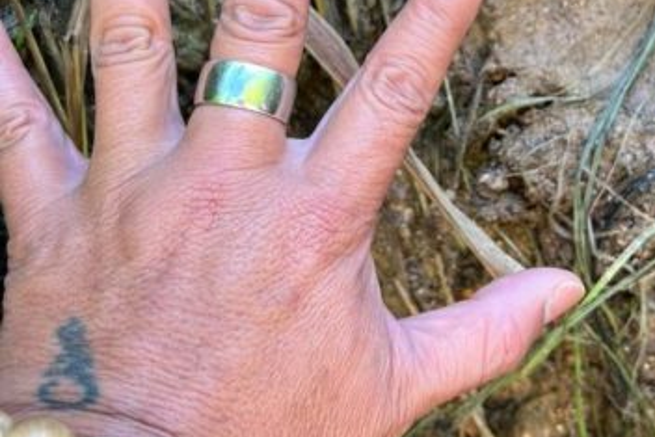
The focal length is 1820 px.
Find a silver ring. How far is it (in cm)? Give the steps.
Location: (246, 88)
Edges: (198, 80), (293, 97)
Span in the image = sqrt((293 - 198)^2 + (97 - 80)^2) = 97 px
Physical span: about 2.4 cm
Depth = focal length * physical span / span in the image = 1820 * 2.4 / 97 = 45.0 cm
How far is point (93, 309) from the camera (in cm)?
43.8
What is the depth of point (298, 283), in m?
0.437
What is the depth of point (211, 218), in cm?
44.0
